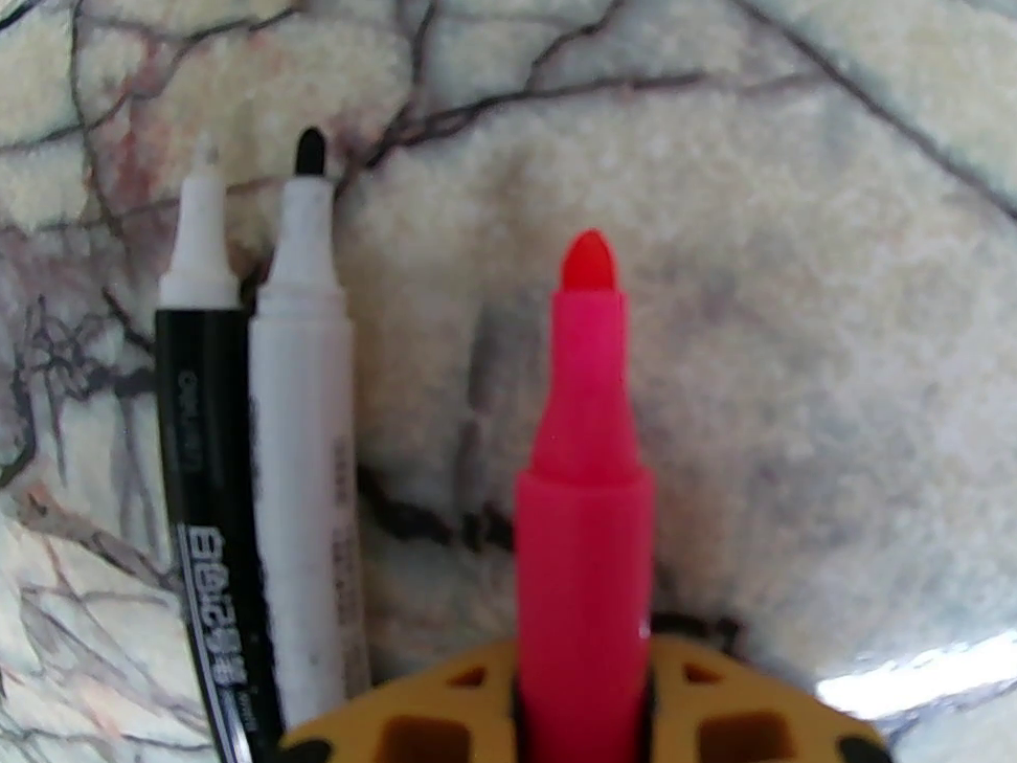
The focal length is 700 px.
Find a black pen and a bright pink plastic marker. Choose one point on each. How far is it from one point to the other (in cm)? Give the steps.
Black pen: pixel (198, 322), depth ≈ 8.5 cm
Bright pink plastic marker: pixel (584, 490), depth ≈ 6.9 cm
Difference across the image ≈ 5.5 cm
Depth difference = 8.5 − 6.9 = 1.6 cm
Straight-line distance = √(difference across the image² + depth difference²) = √(5.5² + 1.6²) = 5.7 cm
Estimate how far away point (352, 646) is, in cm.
8.7
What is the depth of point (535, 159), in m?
0.09
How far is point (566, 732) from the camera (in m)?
0.07
